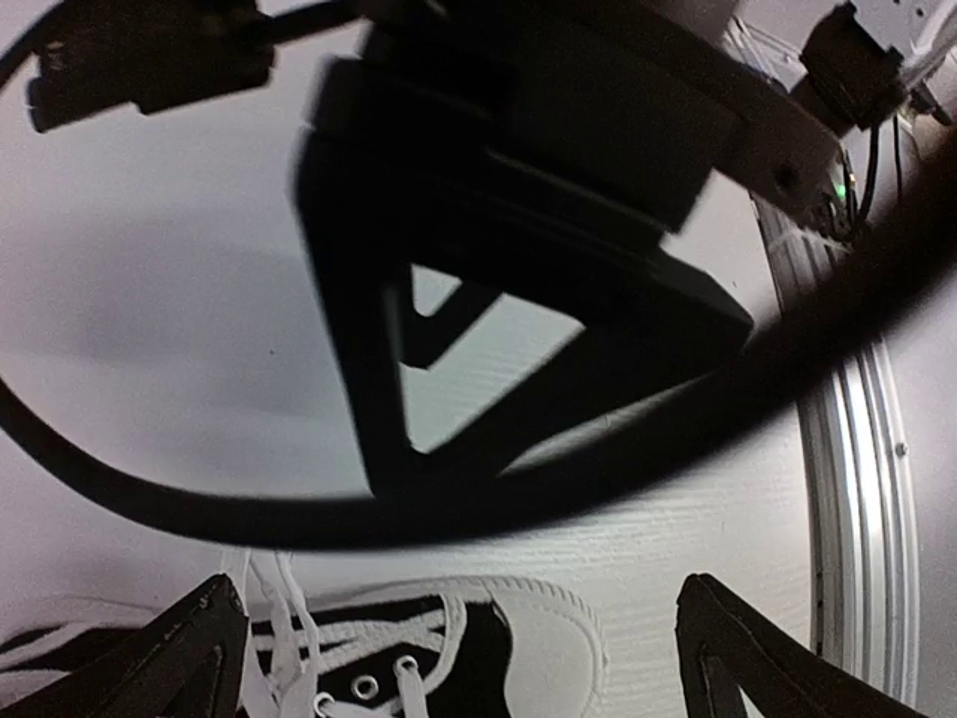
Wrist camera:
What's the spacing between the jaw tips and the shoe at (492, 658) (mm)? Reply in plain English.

It's 86 millimetres.

